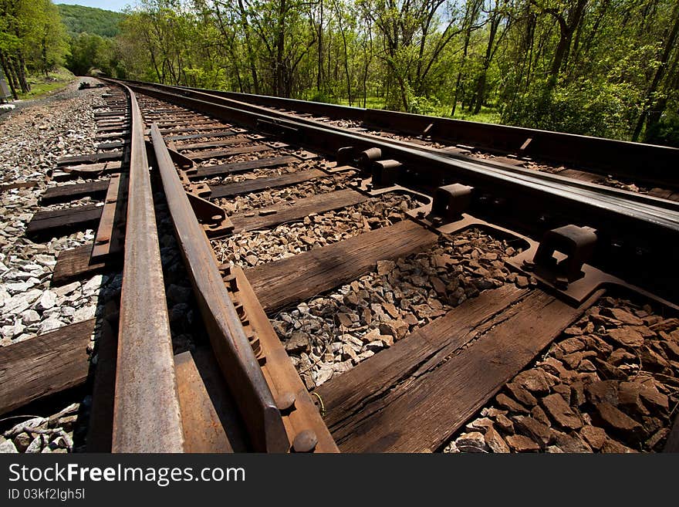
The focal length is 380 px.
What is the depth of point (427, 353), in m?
1.01
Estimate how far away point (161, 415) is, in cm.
73.7
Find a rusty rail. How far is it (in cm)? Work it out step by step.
Location: (143, 324)
Endpoints: (124, 86), (149, 451)
Size in the image = √((149 − 124)² + (451 − 86)²) = 366 px
Physical size ≈ 80.0 cm
Depth = focal length × physical size ÷ size in the image = 380 × 80.0 ÷ 366 = 83.1 cm
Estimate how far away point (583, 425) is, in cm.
89.9
